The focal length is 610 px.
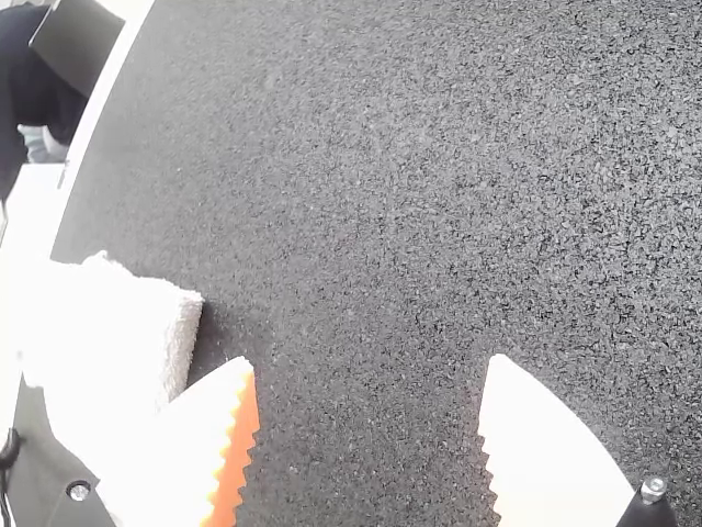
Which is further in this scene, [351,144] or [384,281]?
[351,144]

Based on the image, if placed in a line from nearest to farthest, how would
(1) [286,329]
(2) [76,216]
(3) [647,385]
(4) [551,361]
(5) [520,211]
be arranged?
1. (3) [647,385]
2. (4) [551,361]
3. (5) [520,211]
4. (1) [286,329]
5. (2) [76,216]

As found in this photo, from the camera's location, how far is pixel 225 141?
1.128ft

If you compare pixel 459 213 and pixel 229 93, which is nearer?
pixel 459 213

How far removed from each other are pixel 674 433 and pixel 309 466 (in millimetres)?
137

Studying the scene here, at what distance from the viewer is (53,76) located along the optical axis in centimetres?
136.8

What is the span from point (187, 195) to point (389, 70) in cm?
17.0

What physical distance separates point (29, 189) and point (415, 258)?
3.666ft

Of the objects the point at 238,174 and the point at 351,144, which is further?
the point at 238,174

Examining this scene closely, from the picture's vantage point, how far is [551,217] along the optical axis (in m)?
0.172

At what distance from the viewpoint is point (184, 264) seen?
336mm

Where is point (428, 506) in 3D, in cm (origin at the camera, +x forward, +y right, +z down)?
(17.5, 2.1, 7.2)

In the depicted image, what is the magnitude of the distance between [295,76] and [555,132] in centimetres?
17.0

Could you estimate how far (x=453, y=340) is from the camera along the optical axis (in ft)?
0.612

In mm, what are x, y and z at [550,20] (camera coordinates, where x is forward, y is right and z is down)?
(190, 69, -91)

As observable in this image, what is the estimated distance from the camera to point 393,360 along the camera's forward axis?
0.665ft

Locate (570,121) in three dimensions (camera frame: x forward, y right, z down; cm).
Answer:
(17.4, 6.6, -4.8)

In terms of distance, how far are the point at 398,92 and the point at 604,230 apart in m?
0.116

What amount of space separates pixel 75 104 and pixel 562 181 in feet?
5.362

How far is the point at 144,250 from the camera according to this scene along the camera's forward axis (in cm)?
39.1

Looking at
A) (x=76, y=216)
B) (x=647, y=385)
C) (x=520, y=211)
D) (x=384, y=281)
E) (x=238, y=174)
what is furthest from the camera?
(x=76, y=216)

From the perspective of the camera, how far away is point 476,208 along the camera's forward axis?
19.4 centimetres

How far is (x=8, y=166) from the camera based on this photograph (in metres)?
1.319
